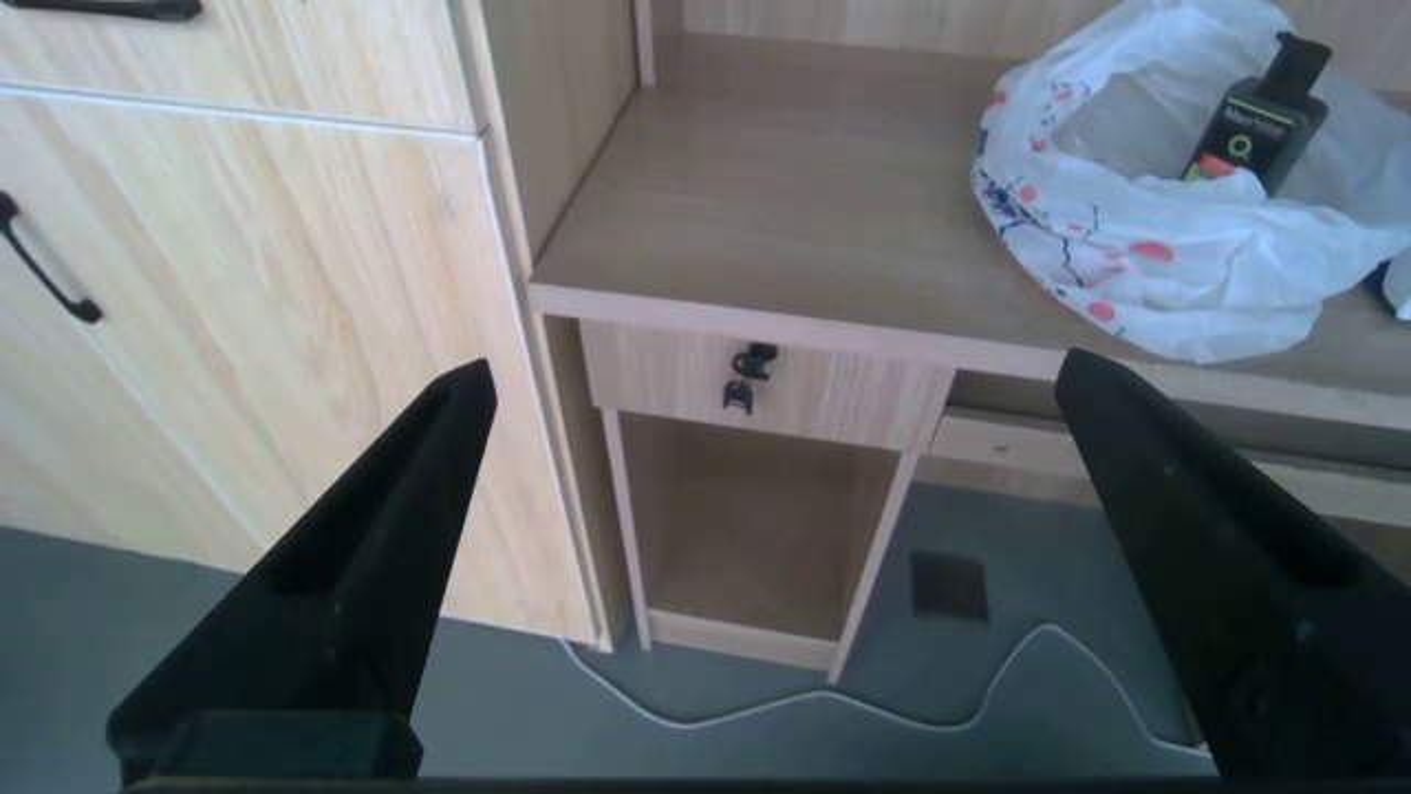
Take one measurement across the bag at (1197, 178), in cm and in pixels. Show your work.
Physical size ≈ 27.2 cm
Edges: (1048, 53), (1335, 294)
Size in pixels = √((1335 − 1048)² + (294 − 53)²) = 375 px
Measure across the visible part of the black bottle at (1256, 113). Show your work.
Physical size ≈ 6.5 cm
Edges: (1226, 93), (1303, 144)
Size in pixels = √((1303 − 1226)² + (144 − 93)²) = 92 px
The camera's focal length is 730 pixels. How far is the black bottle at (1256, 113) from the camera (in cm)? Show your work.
Distance = focal length × physical size ÷ size in pixels = 730 × 6.5 ÷ 92 = 51.6 cm
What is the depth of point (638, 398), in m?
0.624
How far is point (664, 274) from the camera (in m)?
0.544
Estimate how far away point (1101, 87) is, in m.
0.580
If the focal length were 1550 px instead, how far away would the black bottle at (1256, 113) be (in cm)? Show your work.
Distance = focal length × physical size ÷ size in pixels = 1550 × 6.5 ÷ 92 = 109.5 cm
